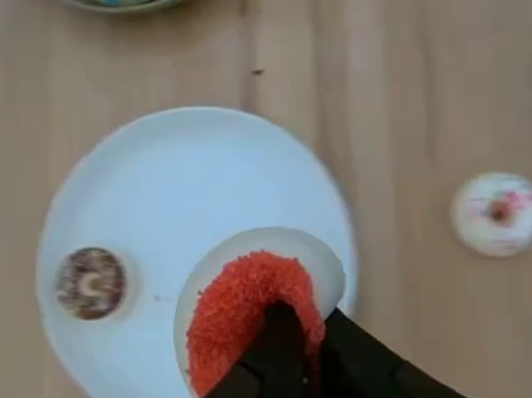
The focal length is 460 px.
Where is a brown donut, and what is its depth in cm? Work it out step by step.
Location: (92, 281)
Edges: (91, 248), (91, 319)
Size in the image = 319 - 248 = 71 px
Real size ≈ 4.5 cm
Depth = focal length * real size / size in the image = 460 * 4.5 / 71 = 29.2 cm
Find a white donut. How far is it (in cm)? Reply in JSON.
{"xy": [500, 213], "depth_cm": 26.5}
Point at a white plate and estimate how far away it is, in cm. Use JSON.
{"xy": [156, 165], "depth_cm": 30.3}
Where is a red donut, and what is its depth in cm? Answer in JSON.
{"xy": [232, 311], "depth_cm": 10.1}
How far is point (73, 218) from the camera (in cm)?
30.4
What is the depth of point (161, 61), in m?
0.325
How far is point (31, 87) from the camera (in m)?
0.337
